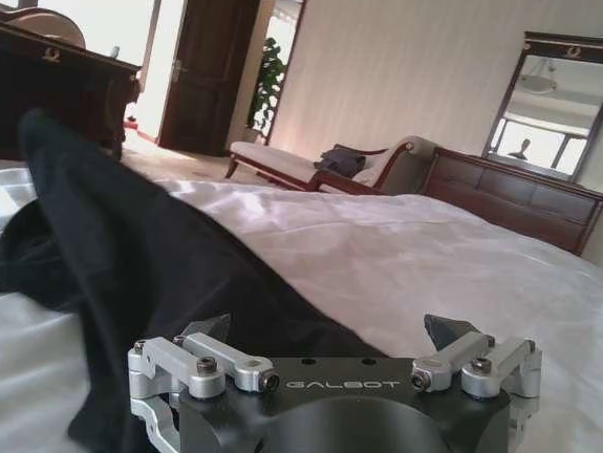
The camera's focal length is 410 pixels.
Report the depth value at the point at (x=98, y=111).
3.23 m
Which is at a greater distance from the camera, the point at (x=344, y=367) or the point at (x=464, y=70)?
The point at (x=464, y=70)
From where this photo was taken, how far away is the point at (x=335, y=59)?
4.21 m
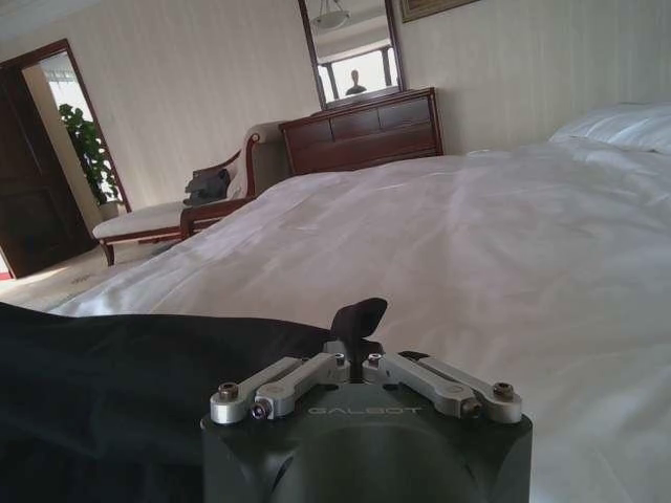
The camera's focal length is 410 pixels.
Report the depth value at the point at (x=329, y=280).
0.55 m
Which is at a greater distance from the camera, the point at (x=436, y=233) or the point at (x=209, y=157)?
The point at (x=209, y=157)
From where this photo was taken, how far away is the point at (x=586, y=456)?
0.22 m
